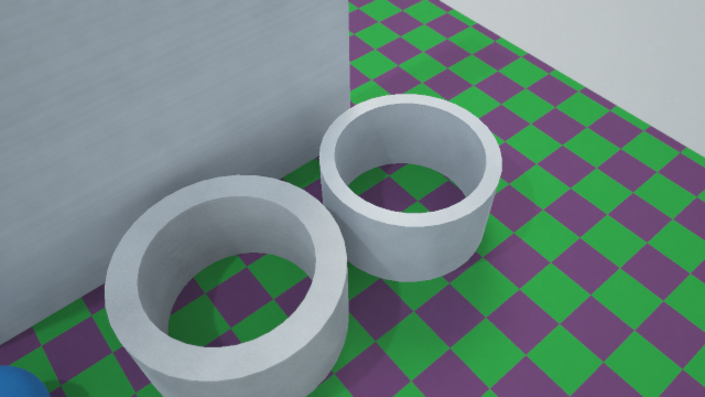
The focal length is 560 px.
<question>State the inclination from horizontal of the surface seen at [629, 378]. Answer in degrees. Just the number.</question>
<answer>0</answer>
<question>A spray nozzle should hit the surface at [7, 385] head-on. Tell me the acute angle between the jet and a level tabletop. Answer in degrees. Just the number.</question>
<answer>51</answer>
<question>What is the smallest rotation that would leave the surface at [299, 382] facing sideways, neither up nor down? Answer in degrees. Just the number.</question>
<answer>0</answer>
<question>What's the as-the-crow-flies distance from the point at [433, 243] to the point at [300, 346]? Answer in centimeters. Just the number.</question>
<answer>8</answer>
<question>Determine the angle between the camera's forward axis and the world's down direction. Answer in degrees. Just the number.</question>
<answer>39</answer>
